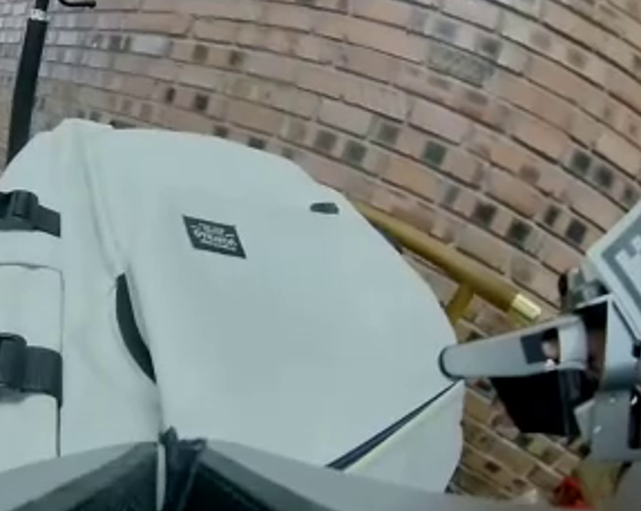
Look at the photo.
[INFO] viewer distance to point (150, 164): 245 mm
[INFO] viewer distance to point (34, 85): 519 mm
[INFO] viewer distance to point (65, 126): 243 mm
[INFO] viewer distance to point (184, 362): 141 mm
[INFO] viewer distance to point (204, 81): 764 mm
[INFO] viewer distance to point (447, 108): 691 mm
